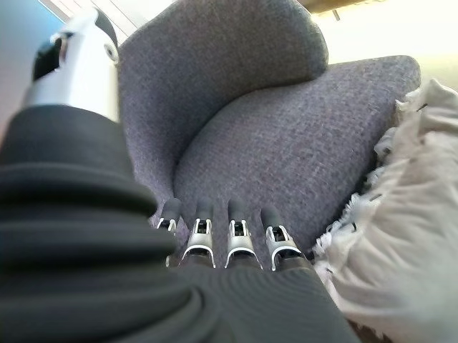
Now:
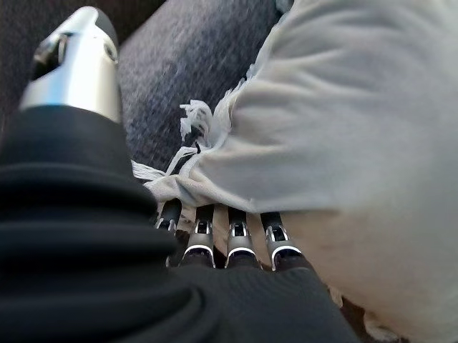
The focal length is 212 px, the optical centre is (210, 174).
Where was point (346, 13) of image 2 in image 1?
[403, 198]
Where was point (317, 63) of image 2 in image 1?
[382, 218]
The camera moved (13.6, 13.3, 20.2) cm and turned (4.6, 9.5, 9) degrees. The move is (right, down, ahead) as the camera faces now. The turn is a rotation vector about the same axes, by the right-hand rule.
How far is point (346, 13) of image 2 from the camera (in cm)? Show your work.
In image 1: (403, 198)
Lens distortion: small
Corrected for the turn = (403, 198) rotated by (-4.6, -9.5, -9) degrees = (350, 187)
Shift in y = 187 - 13 = 174 px
Pixels from centre = 187 - 174 = 13 px
Depth = (focal length × move down - pixels from centre × move ahead) / shift = (212 × 13.3 - 13 × 20.2) / 174 = (2819.6 - 262.6) / 174 = 2557 / 174 = 14.7 cm
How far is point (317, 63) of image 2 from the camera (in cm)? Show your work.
In image 1: (382, 218)
Lens distortion: small
Corrected for the turn = (382, 218) rotated by (-4.6, -9.5, -9) degrees = (337, 208)
Shift in y = 208 - 63 = 145 px
Pixels from centre = 208 - 174 = 34 px
Depth = (focal length × move down - pixels from centre × move ahead) / shift = (212 × 13.3 - 34 × 20.2) / 145 = (2819.6 - 686.8) / 145 = 2132.8 / 145 = 14.7 cm
